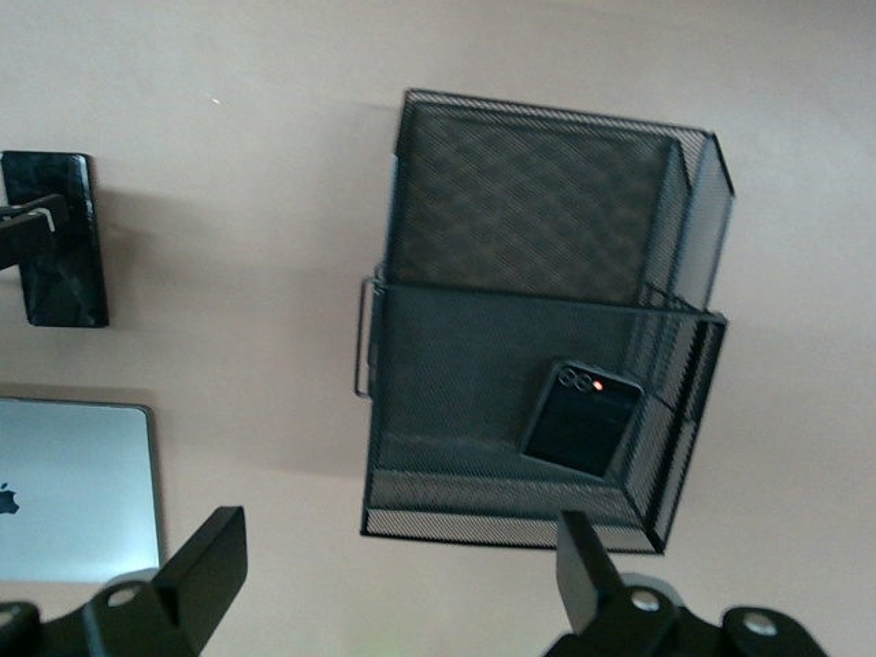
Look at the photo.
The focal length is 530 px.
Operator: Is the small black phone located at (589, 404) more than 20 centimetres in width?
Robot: No
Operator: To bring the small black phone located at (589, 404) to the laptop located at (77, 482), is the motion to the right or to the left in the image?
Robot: Left
